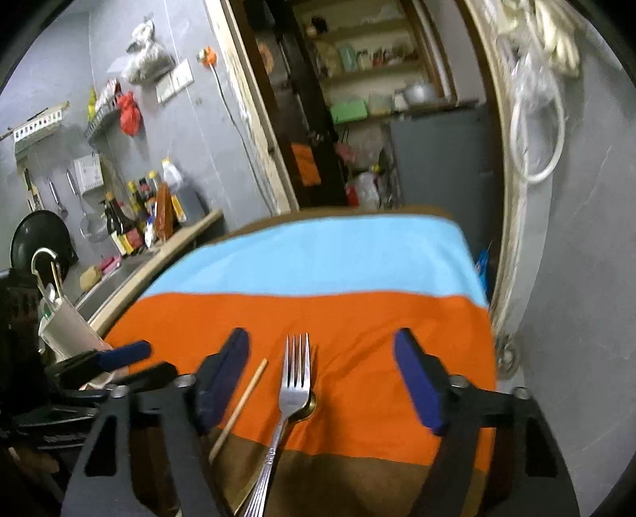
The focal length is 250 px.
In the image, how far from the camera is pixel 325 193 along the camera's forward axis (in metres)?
1.470

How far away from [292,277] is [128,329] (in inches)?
11.79

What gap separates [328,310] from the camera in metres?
0.229

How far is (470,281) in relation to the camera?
220 millimetres

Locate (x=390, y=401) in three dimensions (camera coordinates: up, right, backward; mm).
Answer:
(-91, 48, -144)

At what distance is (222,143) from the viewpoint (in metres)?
0.636

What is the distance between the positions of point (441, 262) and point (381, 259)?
0.226ft

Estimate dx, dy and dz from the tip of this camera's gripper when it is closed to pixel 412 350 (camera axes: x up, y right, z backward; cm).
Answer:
(0.3, 3.7, 3.9)

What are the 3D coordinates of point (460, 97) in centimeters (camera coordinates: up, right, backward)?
(105.5, 87.0, -104.5)

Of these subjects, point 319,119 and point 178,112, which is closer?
point 178,112

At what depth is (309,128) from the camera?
4.315 feet

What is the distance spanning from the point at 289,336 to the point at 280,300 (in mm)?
54

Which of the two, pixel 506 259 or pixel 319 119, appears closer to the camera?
pixel 506 259

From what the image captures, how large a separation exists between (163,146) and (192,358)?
0.823 meters

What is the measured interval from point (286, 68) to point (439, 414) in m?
1.632

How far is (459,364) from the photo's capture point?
0.500ft

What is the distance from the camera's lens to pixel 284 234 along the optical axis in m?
0.373

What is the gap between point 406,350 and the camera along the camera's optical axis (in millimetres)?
95

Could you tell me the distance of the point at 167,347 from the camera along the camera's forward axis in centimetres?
24.4

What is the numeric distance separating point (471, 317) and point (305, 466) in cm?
17.8

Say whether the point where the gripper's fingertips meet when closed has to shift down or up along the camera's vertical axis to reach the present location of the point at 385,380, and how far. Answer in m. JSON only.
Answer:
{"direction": "down", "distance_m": 0.044}

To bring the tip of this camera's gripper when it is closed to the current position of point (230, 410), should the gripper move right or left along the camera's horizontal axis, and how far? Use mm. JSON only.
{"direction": "left", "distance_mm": 73}

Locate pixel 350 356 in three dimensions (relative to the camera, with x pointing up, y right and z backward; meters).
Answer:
(-0.070, 0.024, -0.183)

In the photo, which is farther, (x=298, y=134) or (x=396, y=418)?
(x=298, y=134)

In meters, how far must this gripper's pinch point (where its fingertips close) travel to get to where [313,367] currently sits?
0.070

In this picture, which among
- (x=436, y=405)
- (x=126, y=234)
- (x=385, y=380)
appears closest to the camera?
(x=436, y=405)

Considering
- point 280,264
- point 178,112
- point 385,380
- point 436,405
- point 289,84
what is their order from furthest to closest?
point 289,84 → point 178,112 → point 280,264 → point 385,380 → point 436,405
